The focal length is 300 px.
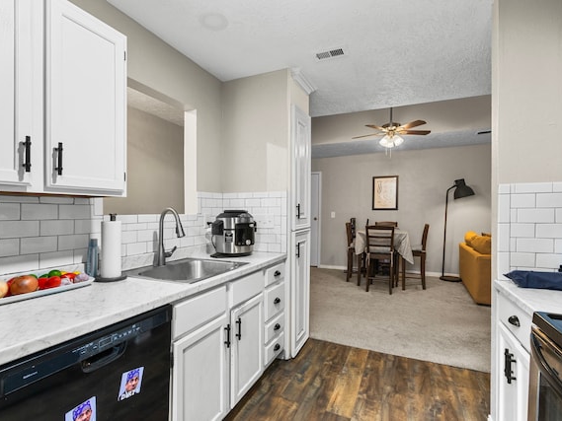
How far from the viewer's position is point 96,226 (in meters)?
1.61

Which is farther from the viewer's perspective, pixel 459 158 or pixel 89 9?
pixel 459 158

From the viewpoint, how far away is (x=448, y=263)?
540 centimetres

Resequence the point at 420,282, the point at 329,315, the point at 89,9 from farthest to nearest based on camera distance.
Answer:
the point at 420,282 > the point at 329,315 > the point at 89,9

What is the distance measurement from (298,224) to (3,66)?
2104 mm

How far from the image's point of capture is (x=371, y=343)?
9.16 feet

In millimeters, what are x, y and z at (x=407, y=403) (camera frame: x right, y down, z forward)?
(817, 1253, 1955)

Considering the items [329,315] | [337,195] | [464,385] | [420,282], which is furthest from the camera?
[337,195]

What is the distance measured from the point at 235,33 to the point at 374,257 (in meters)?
3.58

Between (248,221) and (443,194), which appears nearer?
(248,221)

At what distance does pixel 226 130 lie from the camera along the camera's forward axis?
269cm

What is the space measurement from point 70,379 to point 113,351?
0.15m

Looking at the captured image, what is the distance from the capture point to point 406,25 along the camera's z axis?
6.37 feet

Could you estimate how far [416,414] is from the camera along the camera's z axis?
185 cm

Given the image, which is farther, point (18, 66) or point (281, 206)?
point (281, 206)

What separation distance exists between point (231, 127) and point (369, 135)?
253cm

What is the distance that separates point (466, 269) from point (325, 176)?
9.66 ft

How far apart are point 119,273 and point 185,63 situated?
164 cm

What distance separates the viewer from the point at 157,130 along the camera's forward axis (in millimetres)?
3896

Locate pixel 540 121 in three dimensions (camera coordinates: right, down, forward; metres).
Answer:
(1.37, -0.47, 1.62)

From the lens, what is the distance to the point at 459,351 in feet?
8.65

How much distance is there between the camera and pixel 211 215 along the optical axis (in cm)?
256

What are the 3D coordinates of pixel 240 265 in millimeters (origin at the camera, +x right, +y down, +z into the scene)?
(-262, 356, 1913)
